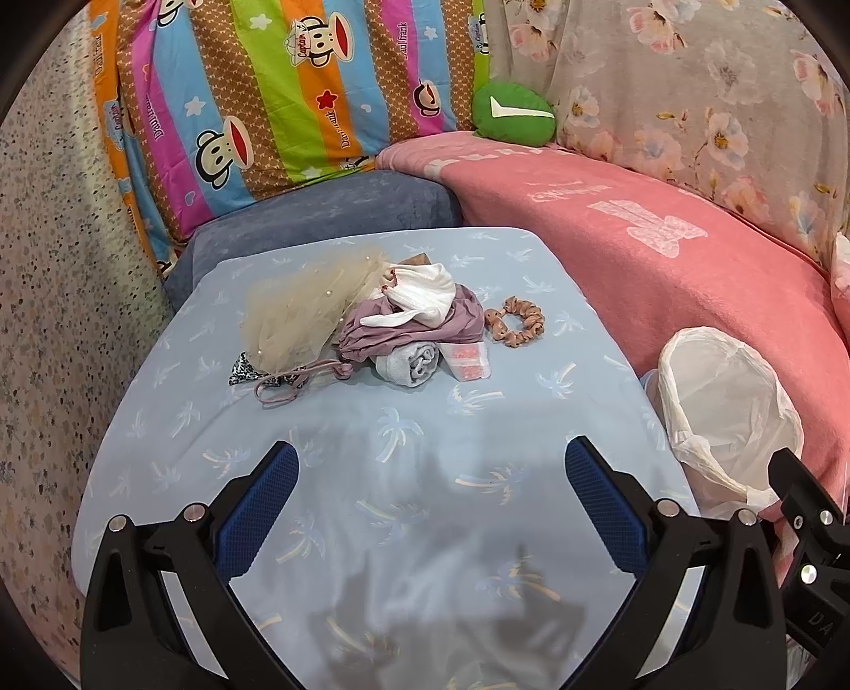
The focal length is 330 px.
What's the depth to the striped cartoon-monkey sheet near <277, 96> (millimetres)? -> 661 millimetres
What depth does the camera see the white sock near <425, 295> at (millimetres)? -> 320 millimetres
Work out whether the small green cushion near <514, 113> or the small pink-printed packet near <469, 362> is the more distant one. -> the small green cushion
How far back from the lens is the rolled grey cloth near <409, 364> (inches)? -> 11.5 inches
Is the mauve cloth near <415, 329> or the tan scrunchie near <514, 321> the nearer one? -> the mauve cloth
